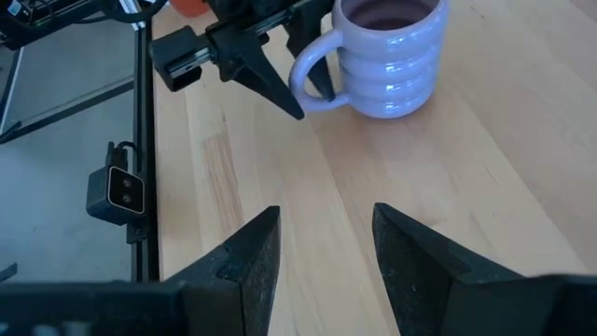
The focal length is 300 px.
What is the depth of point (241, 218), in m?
0.295
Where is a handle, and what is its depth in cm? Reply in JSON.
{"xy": [328, 41], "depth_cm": 22.3}
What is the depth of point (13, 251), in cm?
140.5
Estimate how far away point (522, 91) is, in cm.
27.6
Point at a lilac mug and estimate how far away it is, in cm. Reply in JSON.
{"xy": [384, 35], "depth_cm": 20.8}
